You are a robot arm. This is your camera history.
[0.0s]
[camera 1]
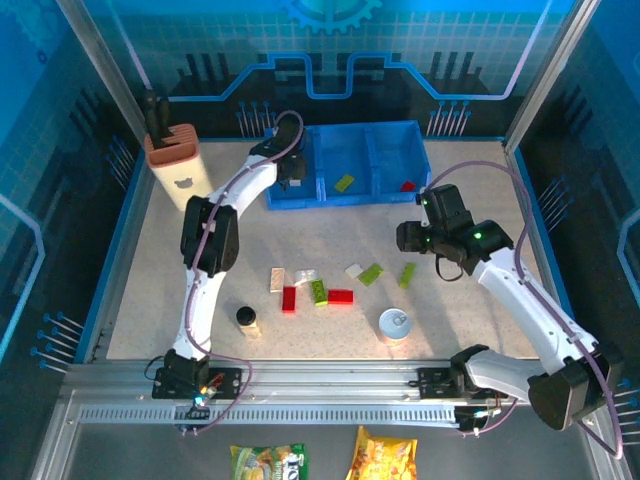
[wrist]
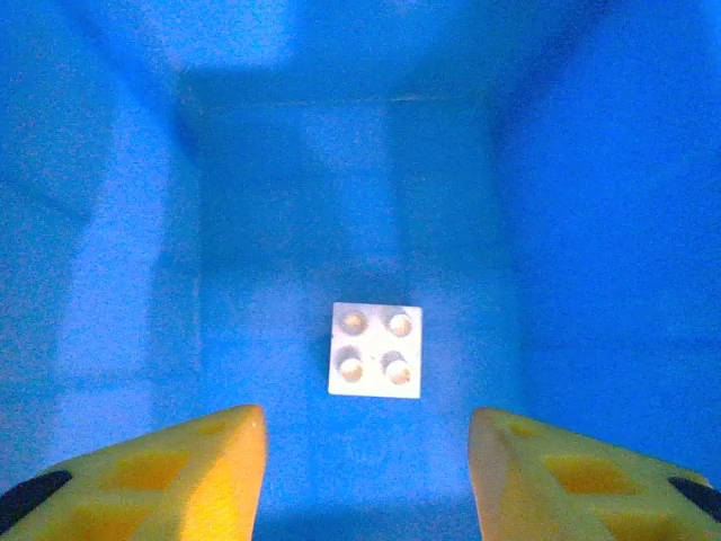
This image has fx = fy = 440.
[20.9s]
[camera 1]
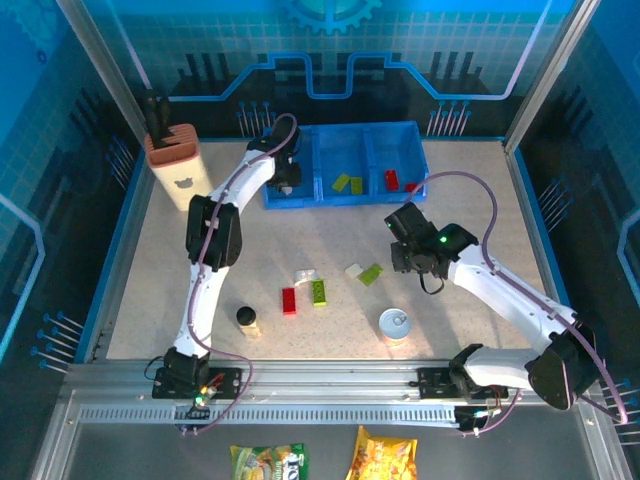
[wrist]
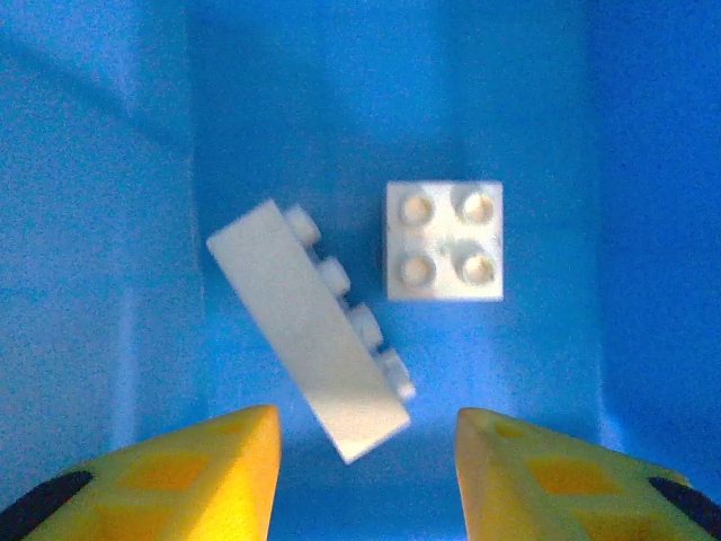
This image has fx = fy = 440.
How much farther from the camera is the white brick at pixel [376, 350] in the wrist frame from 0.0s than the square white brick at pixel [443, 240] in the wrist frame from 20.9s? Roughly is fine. 4 cm.
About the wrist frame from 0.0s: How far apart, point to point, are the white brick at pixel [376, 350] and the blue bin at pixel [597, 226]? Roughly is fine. 8 cm.
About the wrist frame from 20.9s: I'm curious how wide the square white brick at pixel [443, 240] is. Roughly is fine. 3 cm.
